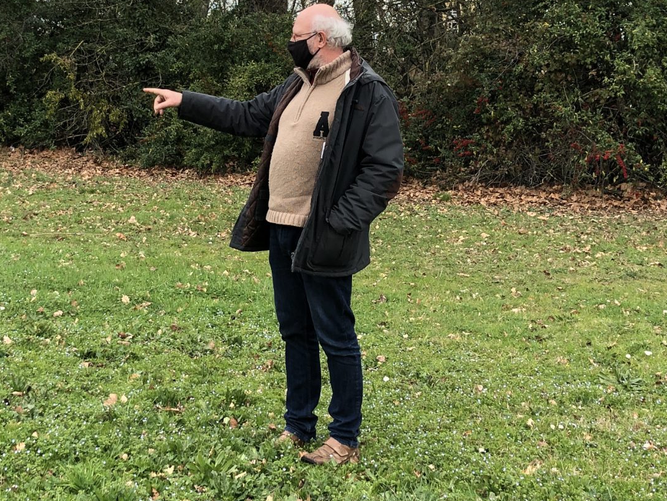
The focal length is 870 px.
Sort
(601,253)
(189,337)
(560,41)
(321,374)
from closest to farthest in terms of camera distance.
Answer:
(321,374) → (189,337) → (601,253) → (560,41)

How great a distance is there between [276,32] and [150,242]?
6923 mm

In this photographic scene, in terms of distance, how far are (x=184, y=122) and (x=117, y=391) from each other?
11.5m

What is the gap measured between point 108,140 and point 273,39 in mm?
3903

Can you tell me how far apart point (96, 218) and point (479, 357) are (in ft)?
19.6

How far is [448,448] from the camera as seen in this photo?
4.67m

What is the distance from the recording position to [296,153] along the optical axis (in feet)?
12.9

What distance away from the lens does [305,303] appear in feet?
13.6

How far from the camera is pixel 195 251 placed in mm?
9093

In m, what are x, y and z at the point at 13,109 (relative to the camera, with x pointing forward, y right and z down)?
(16.55, -6.37, -2.78)

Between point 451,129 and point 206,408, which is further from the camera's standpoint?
point 451,129

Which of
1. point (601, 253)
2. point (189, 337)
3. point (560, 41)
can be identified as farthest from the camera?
point (560, 41)

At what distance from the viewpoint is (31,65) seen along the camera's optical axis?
53.6ft

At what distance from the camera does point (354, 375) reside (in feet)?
13.7

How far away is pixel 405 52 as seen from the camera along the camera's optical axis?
15235mm

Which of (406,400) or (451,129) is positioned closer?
(406,400)

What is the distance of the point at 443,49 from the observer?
14.8 m

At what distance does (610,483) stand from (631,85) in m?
10.6

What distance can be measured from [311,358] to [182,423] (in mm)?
895

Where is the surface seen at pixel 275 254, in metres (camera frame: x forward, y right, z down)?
(4.11, -0.28, 0.01)

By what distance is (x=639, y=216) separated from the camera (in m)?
12.8

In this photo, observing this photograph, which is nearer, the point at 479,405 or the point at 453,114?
the point at 479,405

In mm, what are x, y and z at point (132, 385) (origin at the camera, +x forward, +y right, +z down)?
(5143, -1193, 783)
